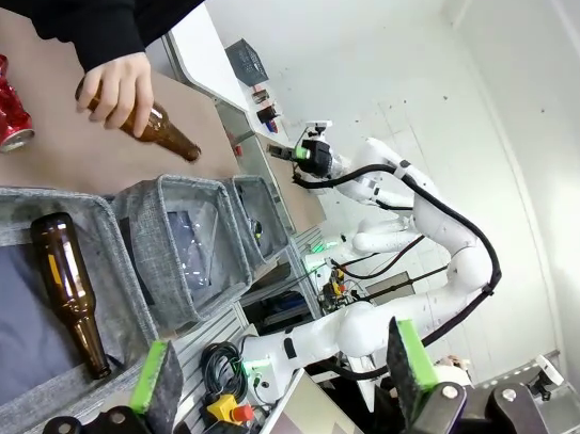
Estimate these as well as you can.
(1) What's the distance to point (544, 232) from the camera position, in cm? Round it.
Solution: 324
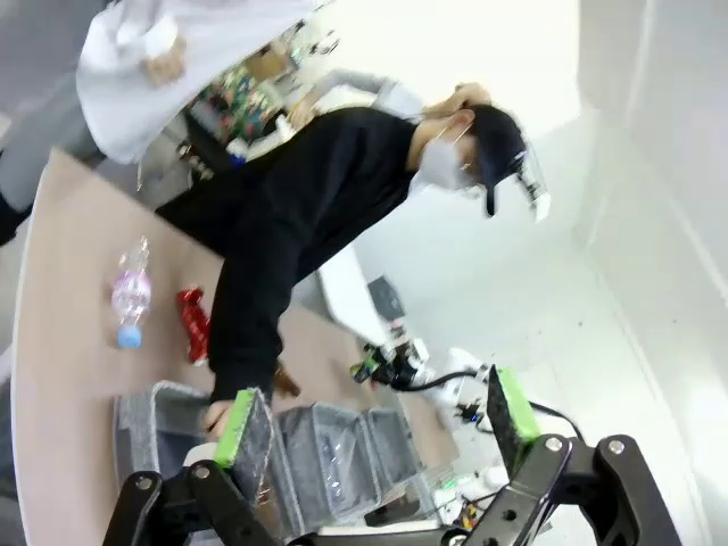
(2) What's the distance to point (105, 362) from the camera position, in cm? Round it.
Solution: 45
